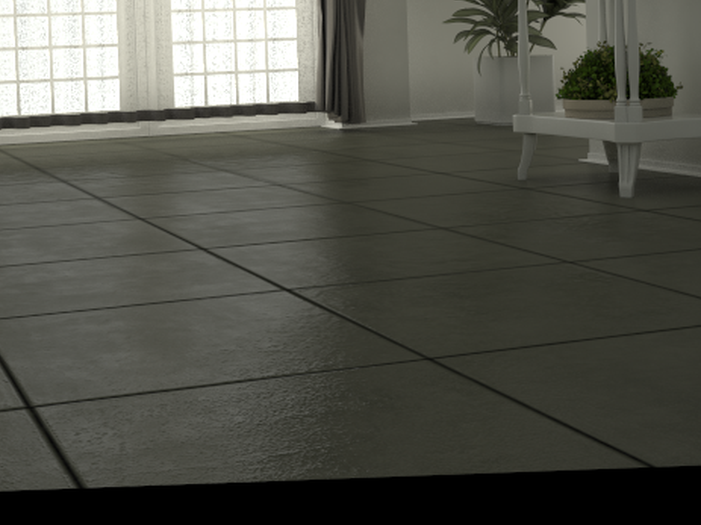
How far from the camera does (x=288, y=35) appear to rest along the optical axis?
6.89m

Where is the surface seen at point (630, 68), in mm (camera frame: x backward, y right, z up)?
(-3790, 791, 547)

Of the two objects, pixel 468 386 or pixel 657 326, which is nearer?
pixel 468 386

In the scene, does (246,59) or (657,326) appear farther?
(246,59)

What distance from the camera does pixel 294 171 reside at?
192 inches

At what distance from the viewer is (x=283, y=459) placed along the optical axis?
1.56 metres

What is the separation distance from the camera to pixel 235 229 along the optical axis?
3.42 meters

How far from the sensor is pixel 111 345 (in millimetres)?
2148

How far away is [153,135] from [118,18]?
0.70 m

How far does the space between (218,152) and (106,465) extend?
14.3ft

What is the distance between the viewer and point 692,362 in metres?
1.96

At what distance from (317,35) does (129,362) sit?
16.8ft

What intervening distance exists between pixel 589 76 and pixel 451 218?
2.80 feet

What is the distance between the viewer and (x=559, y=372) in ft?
6.29

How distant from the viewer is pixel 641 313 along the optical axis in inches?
90.2

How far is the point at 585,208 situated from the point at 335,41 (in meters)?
3.28

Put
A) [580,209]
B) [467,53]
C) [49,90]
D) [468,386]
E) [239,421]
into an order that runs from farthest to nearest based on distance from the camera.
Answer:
[467,53] > [49,90] > [580,209] > [468,386] > [239,421]

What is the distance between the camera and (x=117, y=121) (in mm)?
6646

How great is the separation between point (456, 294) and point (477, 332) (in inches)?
12.6

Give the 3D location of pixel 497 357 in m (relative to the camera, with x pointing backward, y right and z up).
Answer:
(-2.01, 0.21, -0.14)

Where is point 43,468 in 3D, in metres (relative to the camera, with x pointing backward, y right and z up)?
(-1.54, -0.35, -0.23)

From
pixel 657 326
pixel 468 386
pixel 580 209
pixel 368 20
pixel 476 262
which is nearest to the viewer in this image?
pixel 468 386

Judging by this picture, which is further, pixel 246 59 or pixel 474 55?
pixel 474 55
